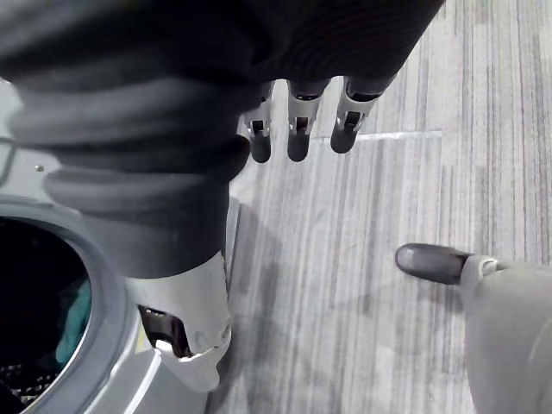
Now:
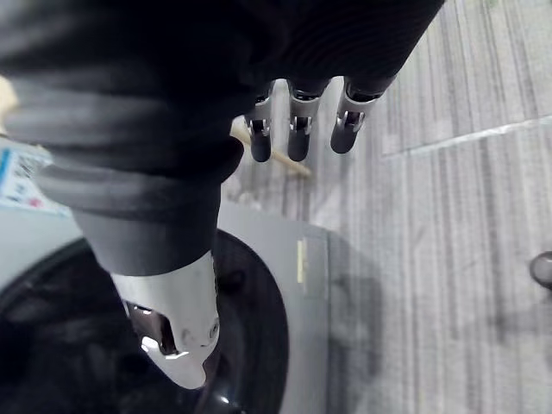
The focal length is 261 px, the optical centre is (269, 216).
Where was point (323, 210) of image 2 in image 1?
[240, 181]
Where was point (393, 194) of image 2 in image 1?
[303, 177]
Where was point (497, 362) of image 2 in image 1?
[360, 328]
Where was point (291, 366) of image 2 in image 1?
hidden
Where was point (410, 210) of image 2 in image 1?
[315, 193]
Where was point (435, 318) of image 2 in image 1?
[319, 290]
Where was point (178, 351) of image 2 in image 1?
on the gripper
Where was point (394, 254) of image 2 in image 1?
[295, 232]
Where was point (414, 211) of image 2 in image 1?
[318, 195]
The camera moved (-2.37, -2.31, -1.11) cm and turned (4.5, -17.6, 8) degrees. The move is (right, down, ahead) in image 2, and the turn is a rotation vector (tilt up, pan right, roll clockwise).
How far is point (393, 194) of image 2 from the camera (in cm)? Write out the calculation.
Match in image 1: (303, 177)
Lens distortion: small
Corrected for the turn = (303, 177) rotated by (-4.5, 17.6, -8) degrees = (385, 185)
Disparity in y = 185 - 194 = -9 px, too small to triangulate
Depth by eye ~ 64.6 cm
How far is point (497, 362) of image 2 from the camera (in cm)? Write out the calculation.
Match in image 1: (360, 328)
Lens distortion: small
Corrected for the turn = (360, 328) rotated by (-4.5, 17.6, -8) degrees = (492, 355)
Disparity in y = 355 - 362 = -7 px, too small to triangulate
Depth by eye ~ 45.7 cm
